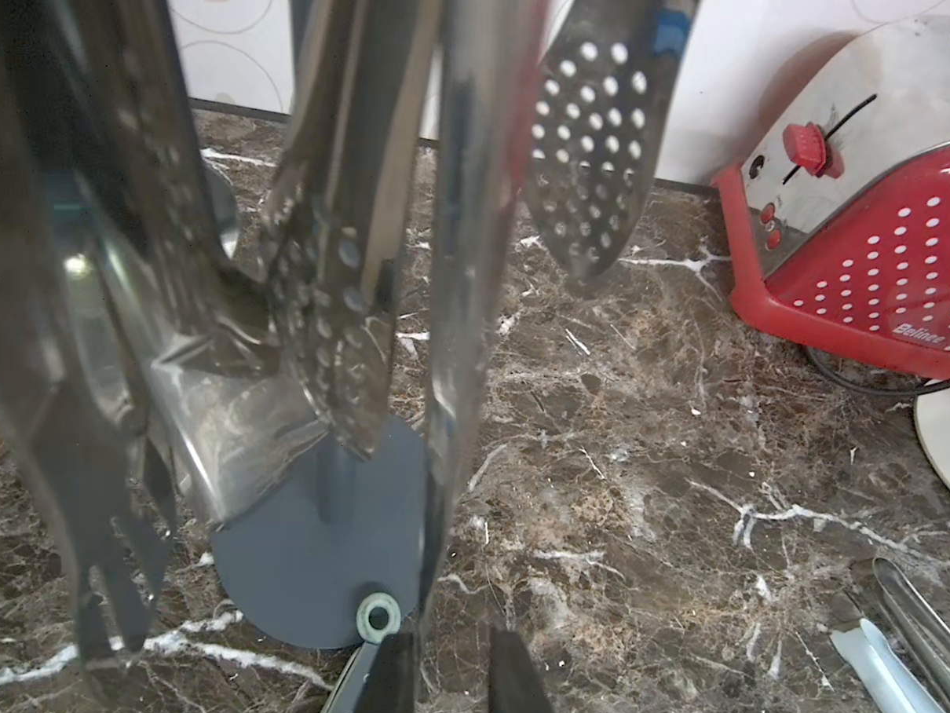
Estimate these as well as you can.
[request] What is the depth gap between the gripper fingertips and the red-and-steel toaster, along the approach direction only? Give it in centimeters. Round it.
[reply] 29 cm
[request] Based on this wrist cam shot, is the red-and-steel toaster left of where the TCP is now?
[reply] no
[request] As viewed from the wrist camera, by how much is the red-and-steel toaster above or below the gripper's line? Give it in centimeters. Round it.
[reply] up by 2 cm
